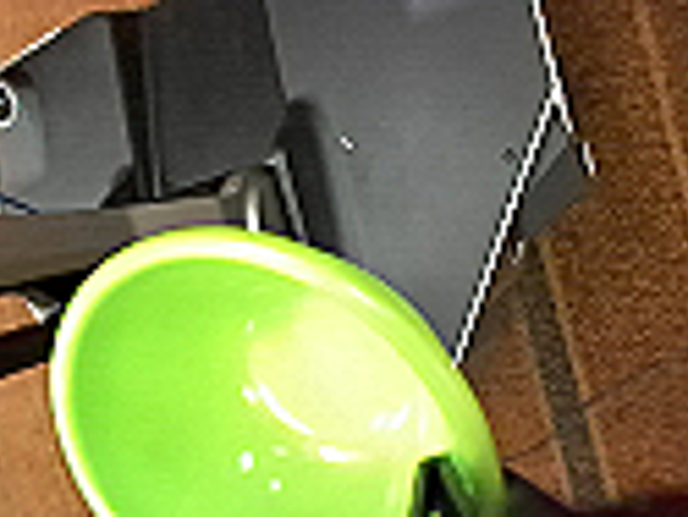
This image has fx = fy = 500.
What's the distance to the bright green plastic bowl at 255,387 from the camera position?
approx. 16.6 centimeters
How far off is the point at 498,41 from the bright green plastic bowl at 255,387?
approx. 35.0 centimeters
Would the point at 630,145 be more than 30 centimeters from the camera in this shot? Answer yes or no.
yes
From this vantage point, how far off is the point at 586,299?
approx. 65.7 centimeters
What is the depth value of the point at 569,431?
approx. 68.9 centimeters
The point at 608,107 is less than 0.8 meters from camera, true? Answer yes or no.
yes
